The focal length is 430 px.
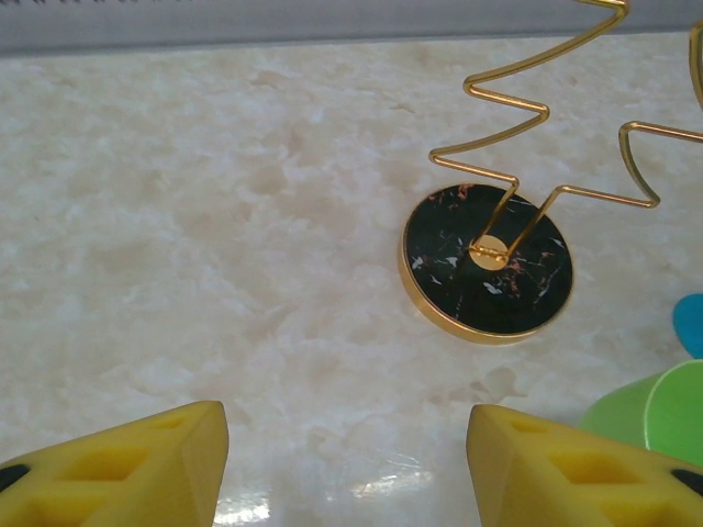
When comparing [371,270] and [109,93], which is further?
[109,93]

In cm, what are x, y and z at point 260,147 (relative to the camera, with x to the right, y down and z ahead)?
(-8.5, -12.2, 44.1)

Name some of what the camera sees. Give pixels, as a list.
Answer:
- gold wire wine glass rack [487,264]

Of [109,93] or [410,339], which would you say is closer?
[410,339]

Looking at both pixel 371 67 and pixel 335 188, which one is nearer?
pixel 335 188

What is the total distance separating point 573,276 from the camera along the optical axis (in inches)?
14.74

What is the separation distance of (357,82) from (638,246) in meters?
0.342

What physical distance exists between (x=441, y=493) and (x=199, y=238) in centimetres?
28.5

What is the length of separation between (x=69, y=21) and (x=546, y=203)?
1.771 ft

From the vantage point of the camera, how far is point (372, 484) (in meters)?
0.306

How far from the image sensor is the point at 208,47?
506 mm

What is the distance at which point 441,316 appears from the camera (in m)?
0.352

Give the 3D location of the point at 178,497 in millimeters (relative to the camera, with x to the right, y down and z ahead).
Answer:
(-27, 37, 69)

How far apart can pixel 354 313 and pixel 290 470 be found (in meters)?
0.130

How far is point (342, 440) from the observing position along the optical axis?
318 millimetres

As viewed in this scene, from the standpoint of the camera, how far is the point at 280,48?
512 millimetres

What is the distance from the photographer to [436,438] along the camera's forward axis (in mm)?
323

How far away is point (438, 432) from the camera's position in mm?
326
